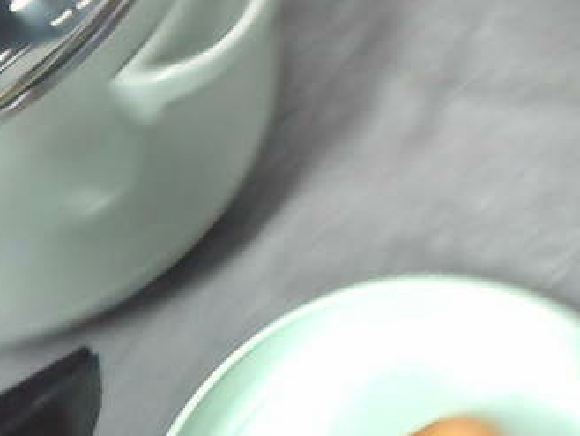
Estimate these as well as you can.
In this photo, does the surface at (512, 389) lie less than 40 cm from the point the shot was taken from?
yes
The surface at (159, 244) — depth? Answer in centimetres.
32.1
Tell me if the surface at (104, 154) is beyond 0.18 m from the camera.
yes
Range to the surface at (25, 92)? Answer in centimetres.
25.0
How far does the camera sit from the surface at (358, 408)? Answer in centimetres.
30.7
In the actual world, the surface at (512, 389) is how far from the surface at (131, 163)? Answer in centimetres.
16.2
